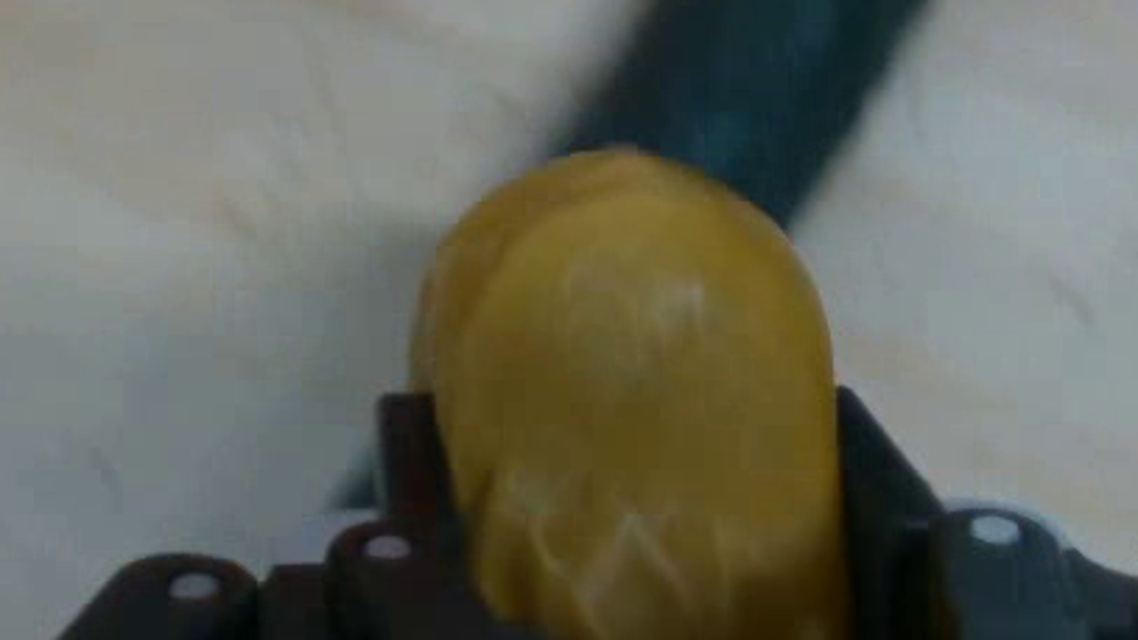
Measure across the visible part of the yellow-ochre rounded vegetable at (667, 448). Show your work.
Physical span ≈ 3.8 cm
Endpoints: (451, 463), (833, 437)
Apparent span = √((833 - 451)² + (463 - 437)²) = 383 px
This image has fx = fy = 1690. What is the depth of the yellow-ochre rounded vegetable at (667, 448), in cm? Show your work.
Distance = focal length × physical span / apparent span = 1690 × 3.8 / 383 = 16.8 cm
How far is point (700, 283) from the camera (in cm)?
17.0
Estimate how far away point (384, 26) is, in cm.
29.4
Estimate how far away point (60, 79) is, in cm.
29.7
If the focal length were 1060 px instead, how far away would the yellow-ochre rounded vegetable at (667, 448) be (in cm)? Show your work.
Distance = focal length × physical span / apparent span = 1060 × 3.8 / 383 = 10.5 cm
